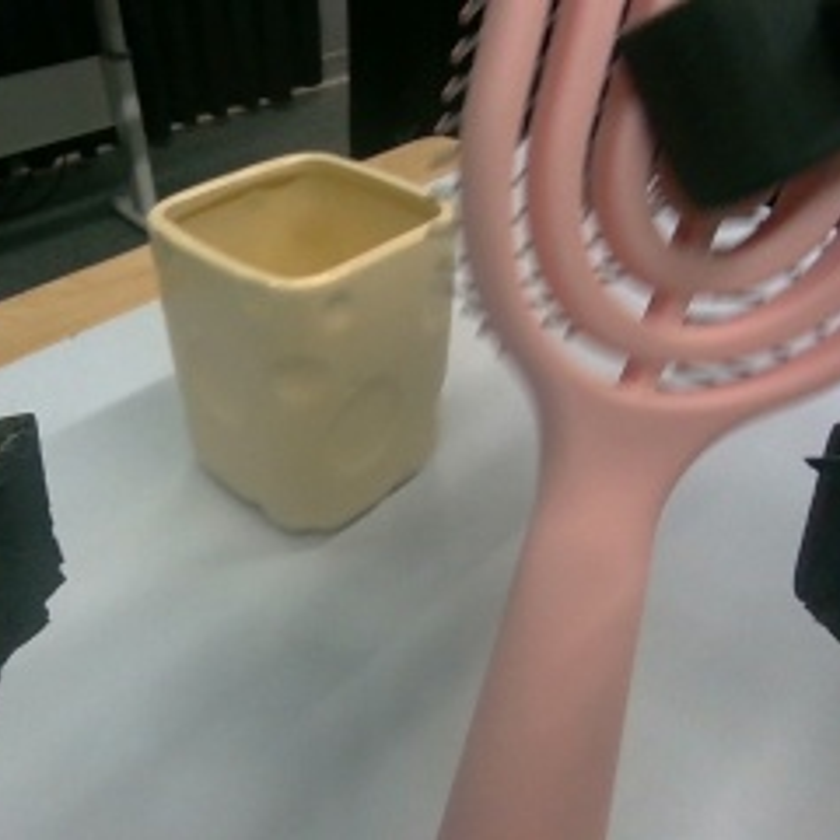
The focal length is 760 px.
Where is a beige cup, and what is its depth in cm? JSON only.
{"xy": [299, 246], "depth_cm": 30.2}
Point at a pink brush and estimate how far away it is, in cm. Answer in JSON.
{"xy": [764, 334], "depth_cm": 11.2}
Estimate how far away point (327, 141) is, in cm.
226.7
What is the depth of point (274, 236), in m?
0.296
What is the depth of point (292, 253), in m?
0.303
